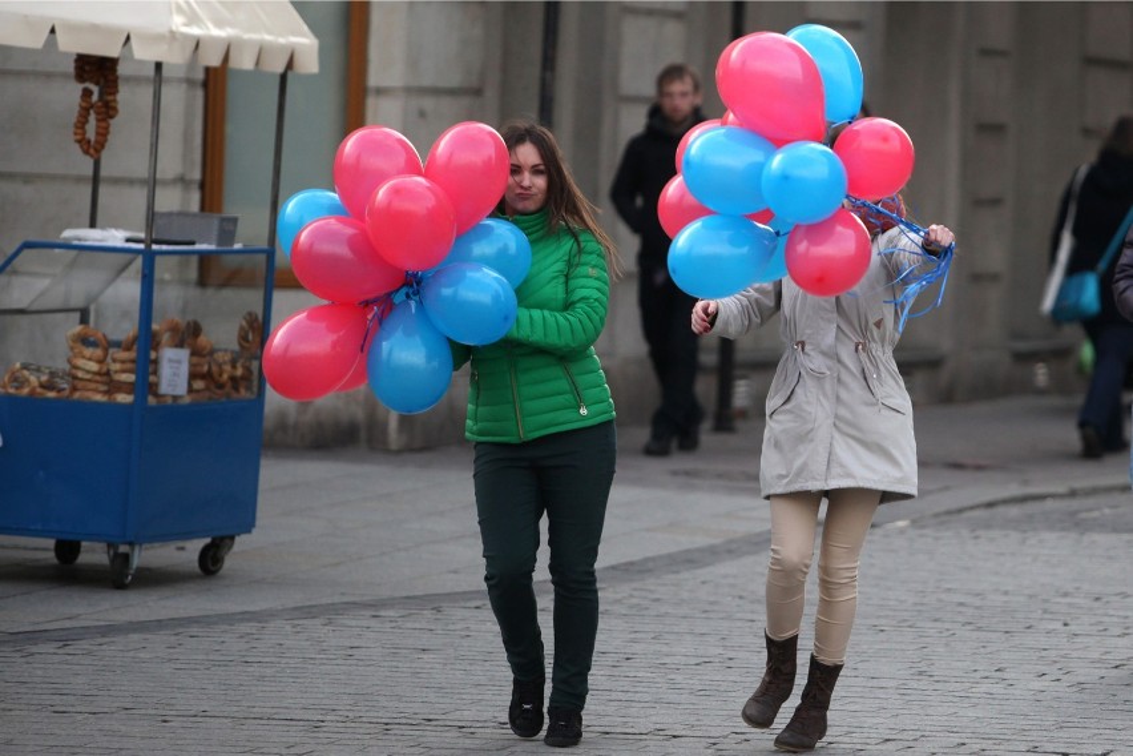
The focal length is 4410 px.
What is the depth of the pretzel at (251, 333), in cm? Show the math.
Edge pixels: (252, 310), (247, 354)
True size: about 18.5 cm
Size in the image = sqrt((252 - 247)^2 + (354 - 310)^2) = 44 px
Depth = focal length * true size / size in the image = 4410 * 18.5 / 44 = 1854.2 cm
